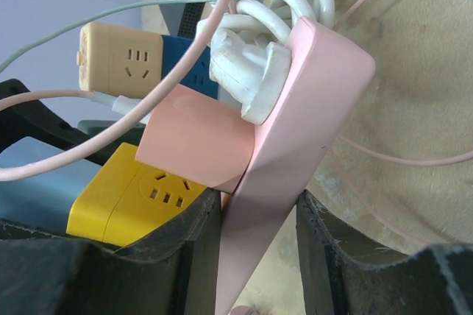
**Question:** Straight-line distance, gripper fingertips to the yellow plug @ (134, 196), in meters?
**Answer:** 0.058

